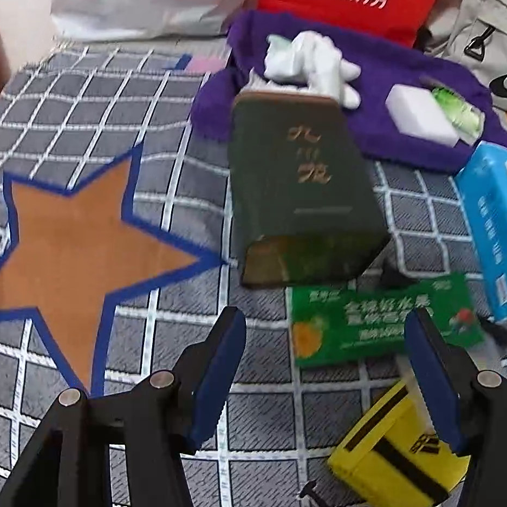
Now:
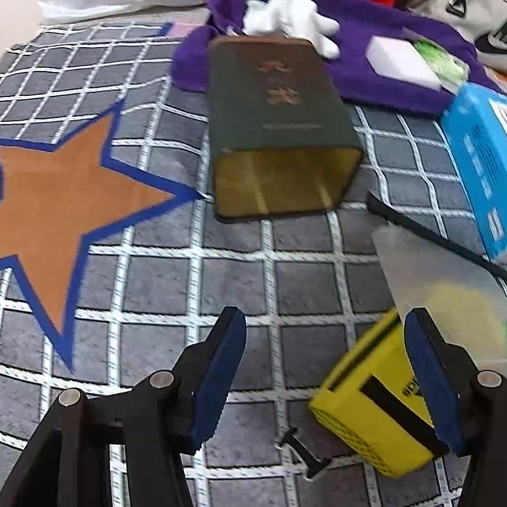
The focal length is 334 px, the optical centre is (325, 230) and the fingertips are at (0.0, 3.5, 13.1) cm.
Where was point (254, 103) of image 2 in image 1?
[283, 177]
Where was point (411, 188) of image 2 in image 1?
[425, 251]
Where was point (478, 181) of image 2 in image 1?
[490, 245]
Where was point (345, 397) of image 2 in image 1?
[359, 455]
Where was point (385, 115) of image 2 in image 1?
[403, 171]
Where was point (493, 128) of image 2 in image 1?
out of view
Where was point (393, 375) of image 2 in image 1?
[402, 436]
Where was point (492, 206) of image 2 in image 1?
[501, 273]
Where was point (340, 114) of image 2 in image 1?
[366, 188]
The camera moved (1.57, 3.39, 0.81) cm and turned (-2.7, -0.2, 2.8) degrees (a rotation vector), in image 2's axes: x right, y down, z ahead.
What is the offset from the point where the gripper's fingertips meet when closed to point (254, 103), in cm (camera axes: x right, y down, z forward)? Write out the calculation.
Same point in image 1: (283, 177)
Lens distortion: too large to triangulate
Estimated depth: about 16.5 cm
Right of the camera: about -3.7 cm
Down from the camera: about -6.7 cm
Offset = (right, down, depth) - fingertips = (-3.7, -6.7, 16.5) - (0.0, 3.5, 13.1) = (-3.7, -10.2, 3.4) cm
Between the fingers? no
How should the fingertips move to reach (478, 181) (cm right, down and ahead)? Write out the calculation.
Same point in image 1: (490, 245)
Lens distortion: too large to triangulate
Estimated depth: about 25.2 cm
Right of the camera: about 12.6 cm
Down from the camera: about -4.0 cm
Offset = (right, down, depth) - fingertips = (12.6, -4.0, 25.2) - (0.0, 3.5, 13.1) = (12.6, -7.5, 12.1) cm
Between the fingers? no
